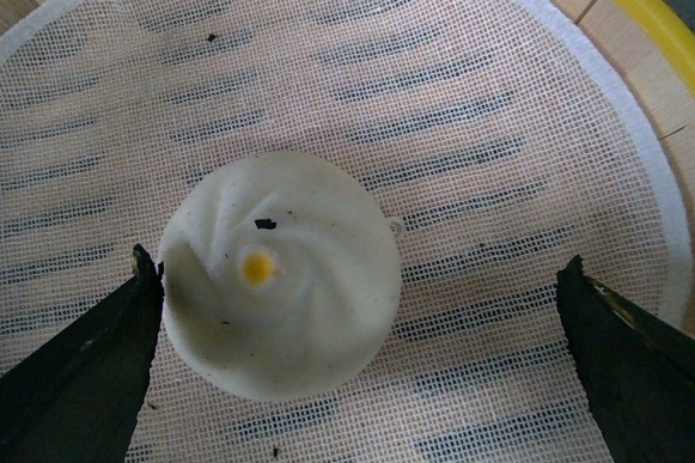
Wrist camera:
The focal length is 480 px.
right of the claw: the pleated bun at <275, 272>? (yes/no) No.
